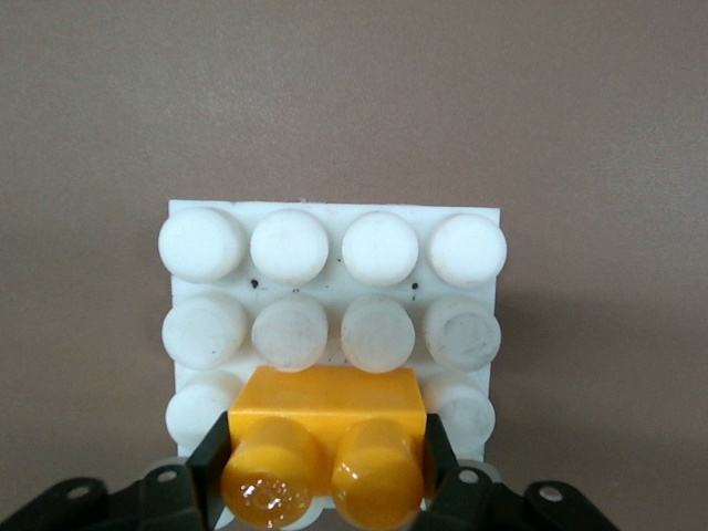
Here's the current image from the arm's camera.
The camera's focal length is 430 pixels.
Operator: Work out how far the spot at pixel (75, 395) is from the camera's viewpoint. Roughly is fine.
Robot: 0.18m
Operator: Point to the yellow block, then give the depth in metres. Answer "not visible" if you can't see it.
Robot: (333, 397), 0.14m
